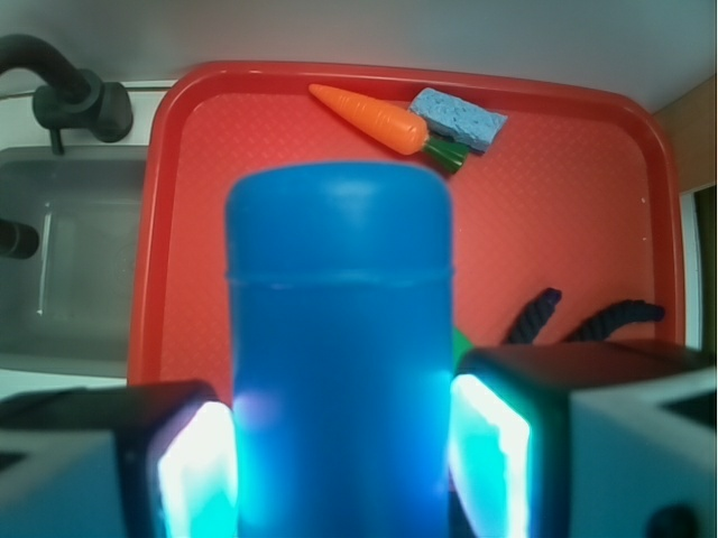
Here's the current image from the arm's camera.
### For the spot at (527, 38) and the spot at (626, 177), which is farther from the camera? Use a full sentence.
Between the spot at (527, 38) and the spot at (626, 177), the one lying at greater depth is the spot at (626, 177).

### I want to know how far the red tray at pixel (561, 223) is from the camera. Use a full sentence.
From the viewpoint of this photo, the red tray at pixel (561, 223) is 26.7 centimetres away.

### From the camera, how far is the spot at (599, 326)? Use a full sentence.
From the viewpoint of this photo, the spot at (599, 326) is 25.6 centimetres away.

